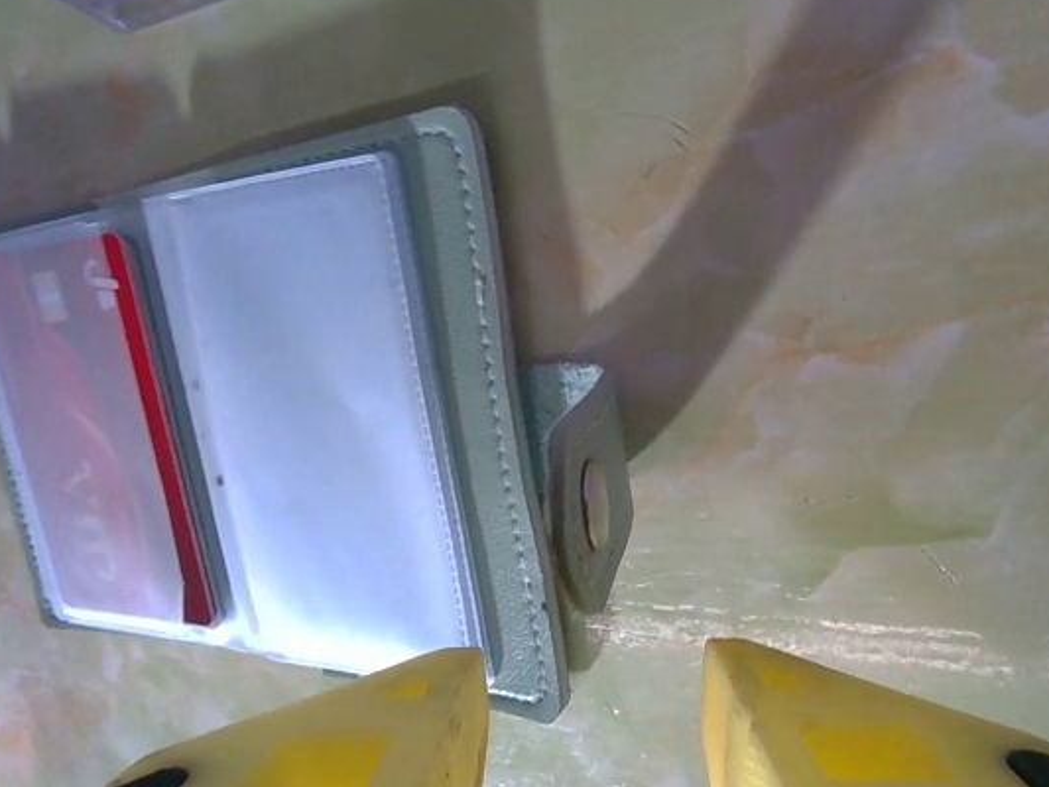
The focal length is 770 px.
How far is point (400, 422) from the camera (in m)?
0.129
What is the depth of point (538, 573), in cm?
13.2
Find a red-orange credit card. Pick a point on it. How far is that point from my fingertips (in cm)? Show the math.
Where the fingertips would meet: pixel (594, 681), depth ≈ 9.3 cm
Red-orange credit card: pixel (77, 390), depth ≈ 16.8 cm
Ahead = object depth - fingertip depth = 16.8 - 9.3 = 7.5 cm
Right of the fingertips ≈ -11.3 cm
Down from the fingertips ≈ -3.4 cm
Distance = sqrt(ahead^2 + right^2 + down^2) = sqrt(7.5^2 + (-11.3)^2 + (-3.4)^2) = 14.0 cm
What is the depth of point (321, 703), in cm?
7.6
